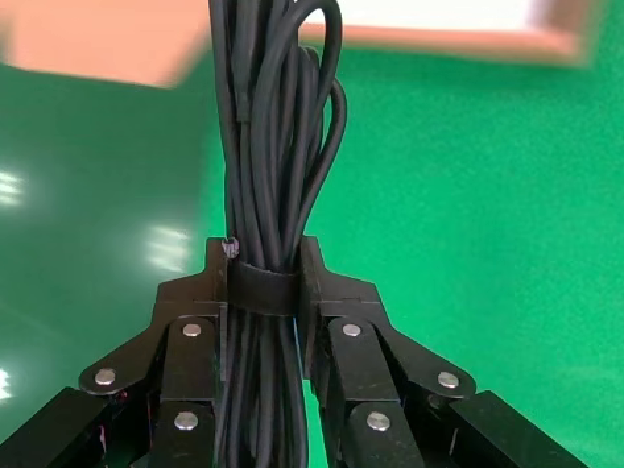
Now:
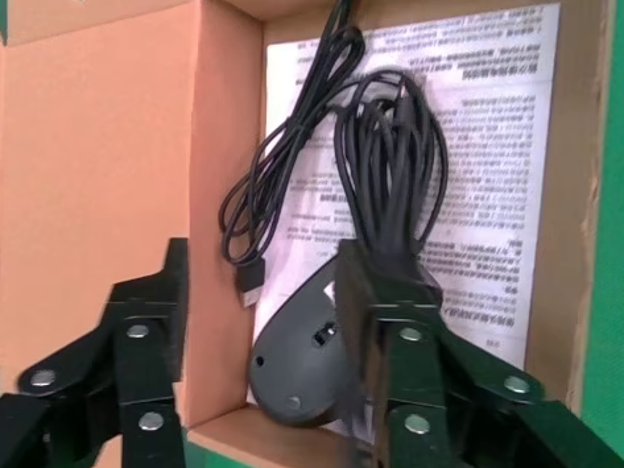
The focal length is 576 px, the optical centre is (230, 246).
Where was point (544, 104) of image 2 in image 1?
out of view
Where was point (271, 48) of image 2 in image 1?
out of view
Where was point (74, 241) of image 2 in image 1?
out of view
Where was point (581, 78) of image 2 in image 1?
out of view
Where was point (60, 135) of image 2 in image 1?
out of view
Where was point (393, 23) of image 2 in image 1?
out of view
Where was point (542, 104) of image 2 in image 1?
out of view
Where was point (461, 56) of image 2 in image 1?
out of view
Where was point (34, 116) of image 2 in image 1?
out of view
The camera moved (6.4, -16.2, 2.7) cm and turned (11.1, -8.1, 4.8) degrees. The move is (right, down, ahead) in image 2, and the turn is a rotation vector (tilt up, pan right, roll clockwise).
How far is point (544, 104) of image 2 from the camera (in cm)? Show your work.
Match in image 1: out of view, so can't triangulate
Estimated depth ≈ 22.3 cm
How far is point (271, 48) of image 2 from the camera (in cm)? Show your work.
Match in image 1: out of view, so can't triangulate
Estimated depth ≈ 30.3 cm
